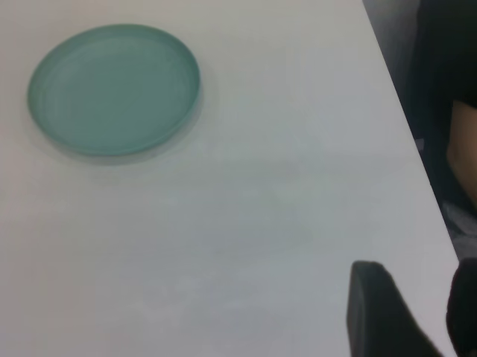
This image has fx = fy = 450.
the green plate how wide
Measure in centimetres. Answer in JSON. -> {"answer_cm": 20.4}
